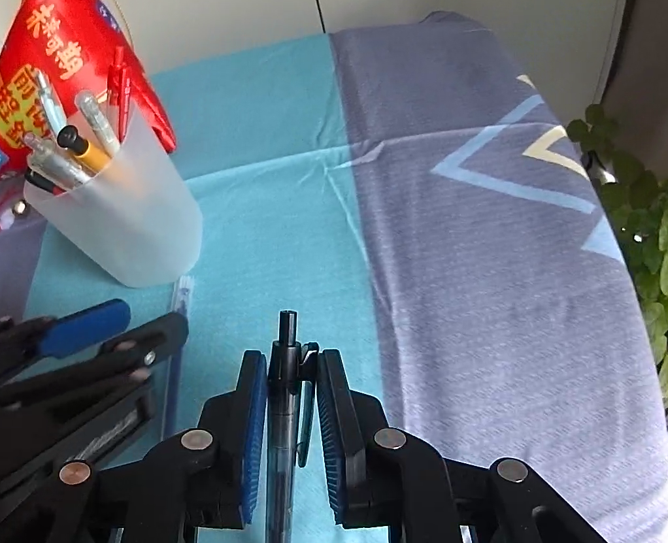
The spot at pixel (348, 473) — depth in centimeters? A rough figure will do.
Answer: 7 centimetres
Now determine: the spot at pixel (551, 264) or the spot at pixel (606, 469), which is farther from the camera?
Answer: The spot at pixel (551, 264)
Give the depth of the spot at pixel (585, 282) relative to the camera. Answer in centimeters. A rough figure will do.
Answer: 19 centimetres
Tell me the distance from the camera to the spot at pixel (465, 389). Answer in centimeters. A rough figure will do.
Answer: 18 centimetres
